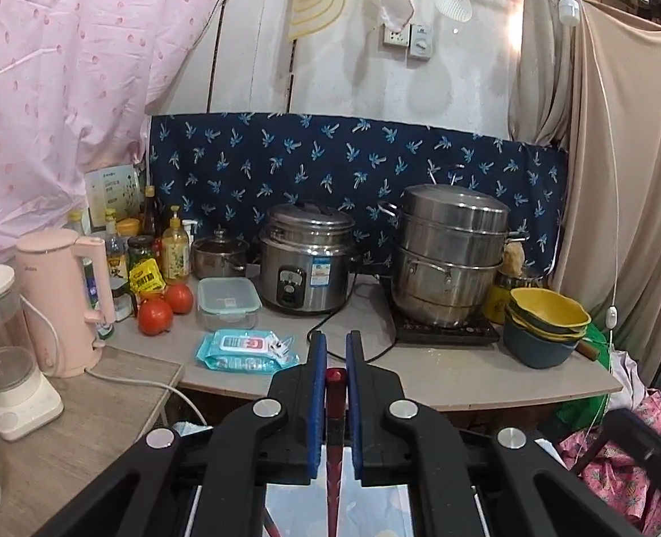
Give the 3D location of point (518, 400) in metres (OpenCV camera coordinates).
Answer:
(0.396, 0.286, 0.630)

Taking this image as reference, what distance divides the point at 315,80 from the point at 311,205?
0.462 m

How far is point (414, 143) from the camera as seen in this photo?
1.008m

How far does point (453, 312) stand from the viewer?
80.3 centimetres

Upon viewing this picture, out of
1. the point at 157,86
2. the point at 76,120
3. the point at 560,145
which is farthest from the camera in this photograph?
the point at 560,145

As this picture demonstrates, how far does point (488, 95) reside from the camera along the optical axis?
1.060 meters

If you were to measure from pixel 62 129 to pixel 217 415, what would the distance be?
737mm

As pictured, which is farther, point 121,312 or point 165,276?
point 165,276

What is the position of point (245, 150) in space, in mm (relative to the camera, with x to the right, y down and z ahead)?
(-269, -366, 1029)

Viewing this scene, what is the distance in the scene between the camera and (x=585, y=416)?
0.754 meters

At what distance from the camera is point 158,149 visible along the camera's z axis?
1026 millimetres

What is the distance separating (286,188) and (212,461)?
105.2 centimetres

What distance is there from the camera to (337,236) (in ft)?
2.850

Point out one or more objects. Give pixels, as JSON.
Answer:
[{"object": "red tapered chopstick", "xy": [333, 471]}]

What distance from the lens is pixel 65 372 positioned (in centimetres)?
47.4

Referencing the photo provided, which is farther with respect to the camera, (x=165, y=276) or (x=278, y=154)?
(x=278, y=154)

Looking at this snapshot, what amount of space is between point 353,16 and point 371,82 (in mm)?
257

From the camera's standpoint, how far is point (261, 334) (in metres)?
0.720
